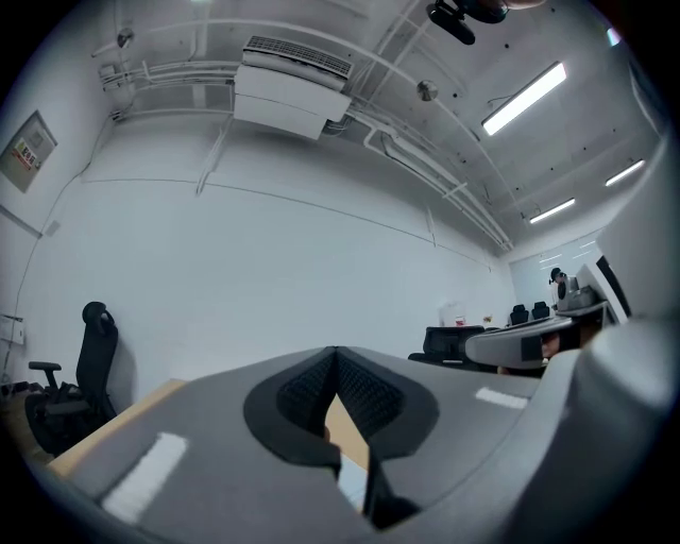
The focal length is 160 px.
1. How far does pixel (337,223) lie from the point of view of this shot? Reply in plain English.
The camera depth at pixel (337,223) is 1.39 m.
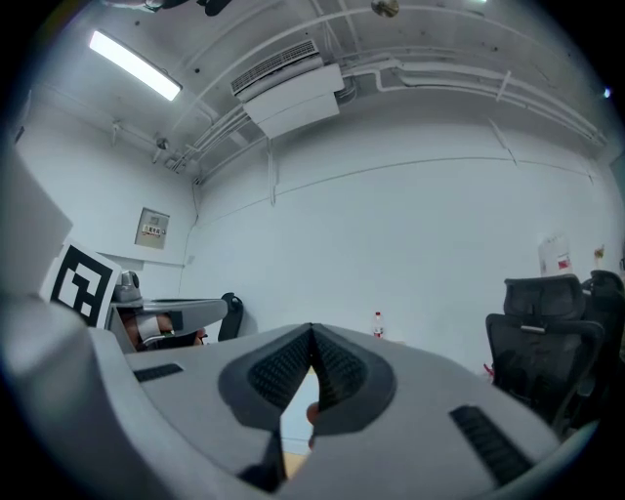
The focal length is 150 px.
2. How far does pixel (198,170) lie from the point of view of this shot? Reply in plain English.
The camera depth at pixel (198,170) is 1.99 m.
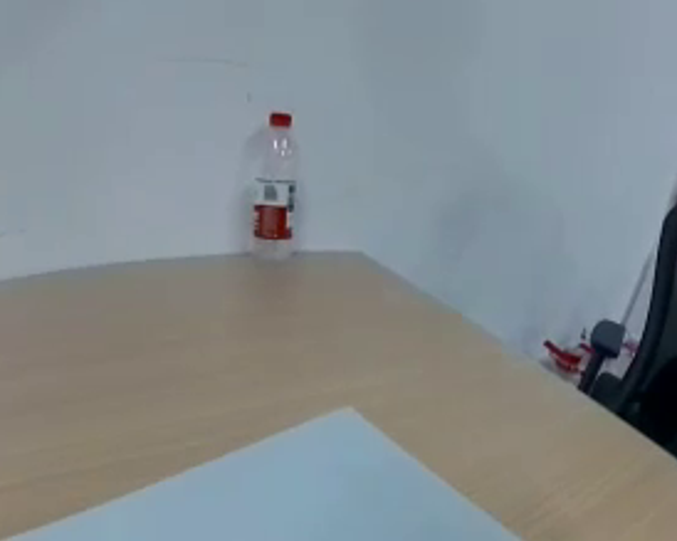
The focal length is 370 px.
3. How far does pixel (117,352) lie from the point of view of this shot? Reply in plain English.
The camera depth at pixel (117,352) is 0.34 m.
